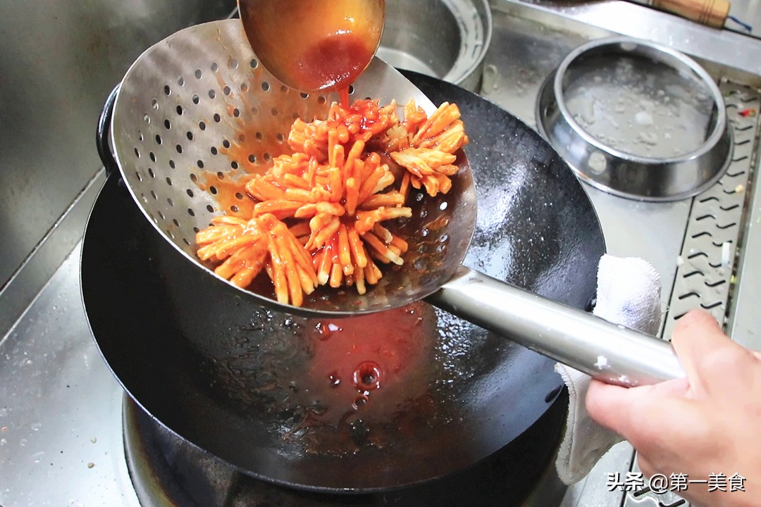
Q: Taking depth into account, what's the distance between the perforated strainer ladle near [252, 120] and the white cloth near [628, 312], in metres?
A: 0.285 m
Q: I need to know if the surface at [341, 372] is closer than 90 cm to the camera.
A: Yes
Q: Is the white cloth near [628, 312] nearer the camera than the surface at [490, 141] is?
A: Yes
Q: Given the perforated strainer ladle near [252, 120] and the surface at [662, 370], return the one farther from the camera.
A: The perforated strainer ladle near [252, 120]
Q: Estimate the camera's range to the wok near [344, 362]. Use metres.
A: 0.671 m
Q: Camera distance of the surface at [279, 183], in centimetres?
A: 61.3 cm
